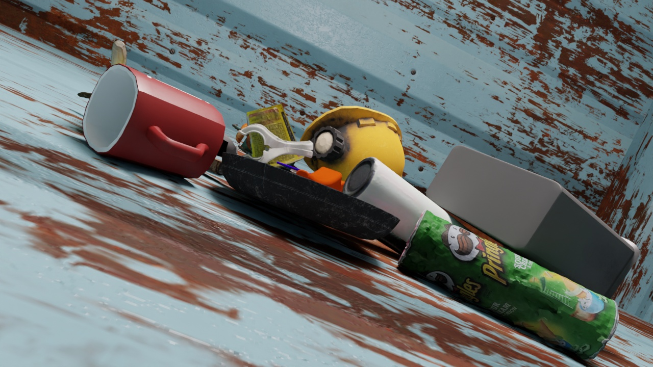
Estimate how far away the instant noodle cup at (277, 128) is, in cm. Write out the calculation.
Edges: (275, 104), (275, 166)
Physical span across the line of sight ≈ 11.3 cm
Span in pixels = 166 - 104 = 62 px
Focal length ≈ 470 px
Distance = focal length * physical span / span in pixels = 470 * 11.3 / 62 = 85.7 cm
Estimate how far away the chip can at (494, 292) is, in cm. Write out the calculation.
Edges: (410, 235), (614, 334)
Physical span across the line of sight ≈ 25.0 cm
Span in pixels = sqrt((614 - 410)^2 + (334 - 235)^2) = 227 px
Distance = focal length * physical span / span in pixels = 470 * 25.0 / 227 = 51.8 cm
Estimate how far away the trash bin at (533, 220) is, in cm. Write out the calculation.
Edges: (444, 161), (627, 273)
Physical span across the line of sight ≈ 29.8 cm
Span in pixels = sqrt((627 - 444)^2 + (273 - 161)^2) = 215 px
Distance = focal length * physical span / span in pixels = 470 * 29.8 / 215 = 65.1 cm
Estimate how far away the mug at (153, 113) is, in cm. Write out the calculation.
Edges: (88, 99), (217, 155)
Physical span across the line of sight ≈ 13.1 cm
Span in pixels = sqrt((217 - 88)^2 + (155 - 99)^2) = 141 px
Distance = focal length * physical span / span in pixels = 470 * 13.1 / 141 = 43.7 cm
